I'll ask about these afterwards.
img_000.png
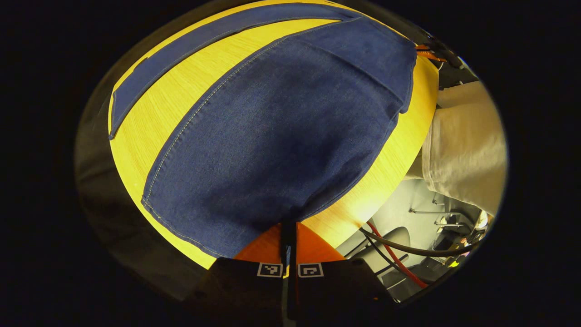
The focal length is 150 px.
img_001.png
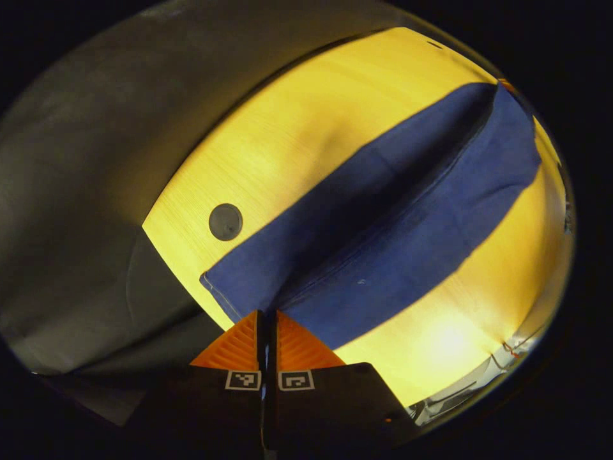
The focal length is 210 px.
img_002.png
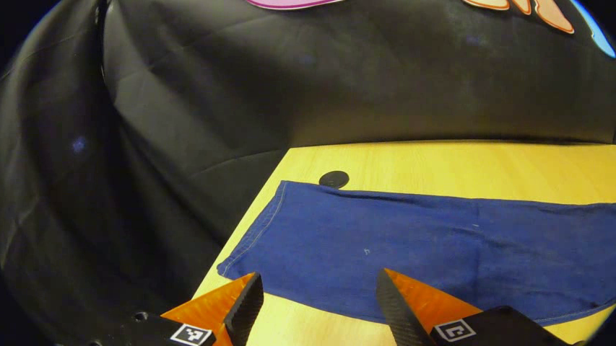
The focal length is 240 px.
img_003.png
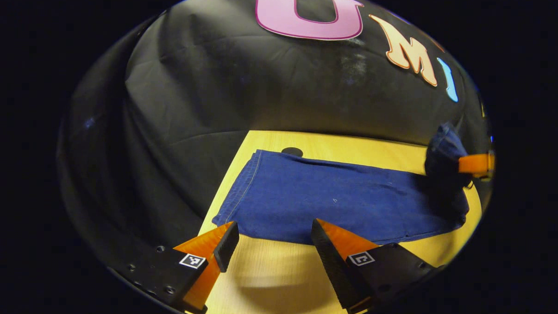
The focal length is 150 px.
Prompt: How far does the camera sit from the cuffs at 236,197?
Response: roughly 24.9cm

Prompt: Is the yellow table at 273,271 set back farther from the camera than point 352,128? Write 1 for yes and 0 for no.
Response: 0

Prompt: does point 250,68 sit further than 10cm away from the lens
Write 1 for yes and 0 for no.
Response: 1

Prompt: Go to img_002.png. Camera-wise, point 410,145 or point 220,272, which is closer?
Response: point 220,272

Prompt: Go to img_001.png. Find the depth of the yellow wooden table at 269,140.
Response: roughly 22.1cm

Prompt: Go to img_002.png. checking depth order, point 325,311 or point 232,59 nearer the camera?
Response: point 325,311

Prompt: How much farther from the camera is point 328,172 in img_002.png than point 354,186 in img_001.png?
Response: 18.5cm

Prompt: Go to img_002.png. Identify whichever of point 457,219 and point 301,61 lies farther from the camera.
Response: point 301,61

